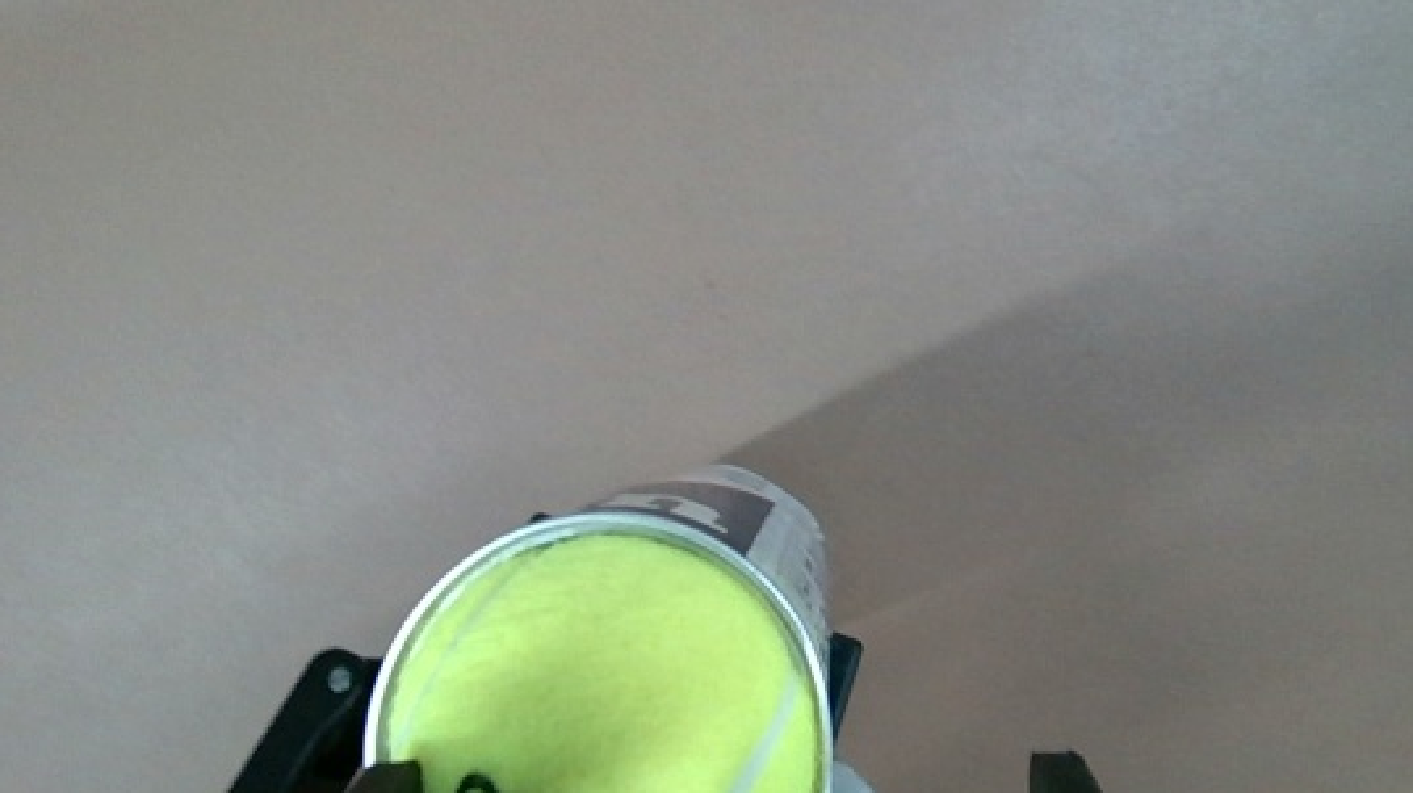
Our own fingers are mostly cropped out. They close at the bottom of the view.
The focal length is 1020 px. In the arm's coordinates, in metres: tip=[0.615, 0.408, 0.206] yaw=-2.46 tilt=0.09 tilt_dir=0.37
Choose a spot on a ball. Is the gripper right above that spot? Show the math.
Ball: pixel (613, 768)
Going straight down, the gripper lands at: (732, 773)
Gap right in the image ≈ -0.015 m
Gap up in the image ≈ 0.008 m
Image right, in the arm's axes = (cos(yaw), sin(yaw)) = (cos(-2.46), sin(-2.46)) = (-0.777, -0.630)
Image up, in the arm's axes = (-sin(yaw), cos(yaw)) = (0.630, -0.777)
Move = gap right × image right + gap up × image up = -0.015 × (-0.777, -0.630) + 0.008 × (0.630, -0.777) = (0.017, 0.003) m
Target = tip + move = (0.615, 0.408) + (0.017, 0.003) = (0.632, 0.411) m
Length of the move = √(0.017² + 0.003²) = 0.017 m
Lined up (within 0.02 m)? 0.017 < 0.02, so yes
